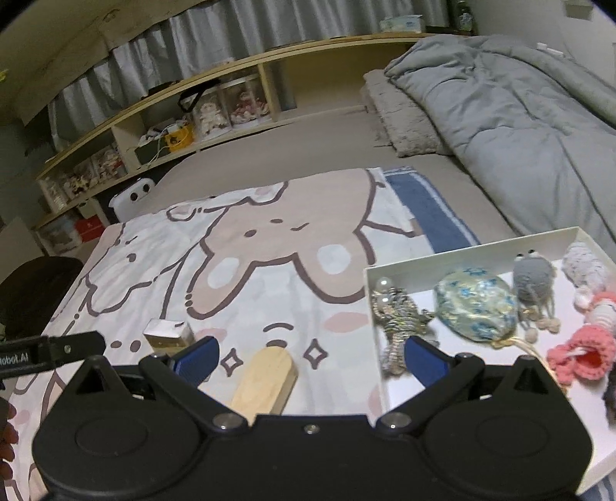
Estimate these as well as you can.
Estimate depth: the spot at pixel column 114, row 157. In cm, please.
109.0 centimeters or so.
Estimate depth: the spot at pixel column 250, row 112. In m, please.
1.030 meters, roughly.
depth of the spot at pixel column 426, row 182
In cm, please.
I'd estimate 50.0 centimeters.
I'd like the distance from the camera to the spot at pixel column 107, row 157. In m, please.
1.102 meters or so.
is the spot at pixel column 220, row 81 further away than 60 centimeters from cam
yes
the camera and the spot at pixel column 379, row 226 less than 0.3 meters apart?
no
